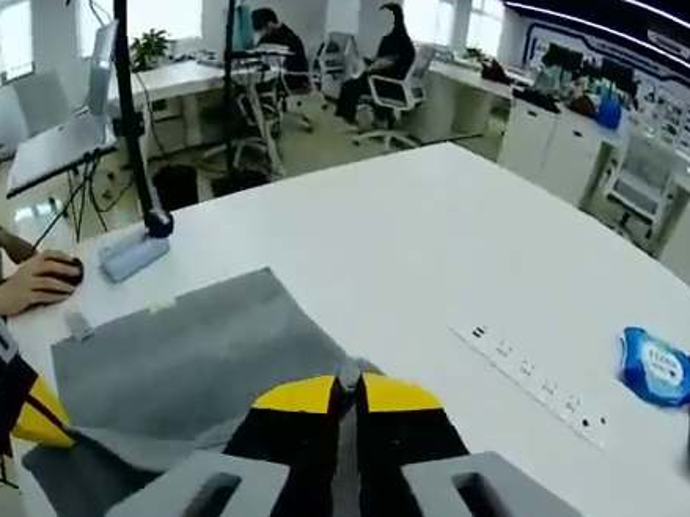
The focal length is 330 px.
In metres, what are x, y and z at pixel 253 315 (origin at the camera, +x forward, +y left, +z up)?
(0.402, 0.113, -0.072)

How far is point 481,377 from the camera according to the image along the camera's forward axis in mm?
357

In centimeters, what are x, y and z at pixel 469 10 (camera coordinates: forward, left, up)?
(467.0, -241.5, 462.9)

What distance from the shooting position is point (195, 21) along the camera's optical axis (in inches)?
123.24

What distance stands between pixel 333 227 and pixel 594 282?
51.2cm

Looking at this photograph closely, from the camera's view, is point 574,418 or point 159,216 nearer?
point 574,418

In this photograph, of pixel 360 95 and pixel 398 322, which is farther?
pixel 360 95

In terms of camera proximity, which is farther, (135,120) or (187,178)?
(187,178)

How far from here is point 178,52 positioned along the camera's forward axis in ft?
8.223

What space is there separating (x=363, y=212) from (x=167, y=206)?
51.56 inches

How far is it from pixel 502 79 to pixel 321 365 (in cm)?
367.2

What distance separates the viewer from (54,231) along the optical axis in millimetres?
1524

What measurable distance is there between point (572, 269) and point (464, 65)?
4.686 metres

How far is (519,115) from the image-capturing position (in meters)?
2.212

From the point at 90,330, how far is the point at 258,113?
199.2 centimetres

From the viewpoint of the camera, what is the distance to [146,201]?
761mm

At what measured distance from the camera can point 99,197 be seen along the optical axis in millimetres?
1969

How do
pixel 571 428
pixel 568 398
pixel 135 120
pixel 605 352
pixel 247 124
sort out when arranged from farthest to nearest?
pixel 247 124, pixel 135 120, pixel 605 352, pixel 568 398, pixel 571 428

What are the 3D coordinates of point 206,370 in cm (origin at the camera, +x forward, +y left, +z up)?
(33.0, 15.1, -12.6)

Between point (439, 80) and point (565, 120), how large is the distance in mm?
1377

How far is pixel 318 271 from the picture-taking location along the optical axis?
0.479m

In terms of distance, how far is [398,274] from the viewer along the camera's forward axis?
19.22 inches

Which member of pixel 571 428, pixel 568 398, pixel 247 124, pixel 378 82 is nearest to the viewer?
pixel 571 428
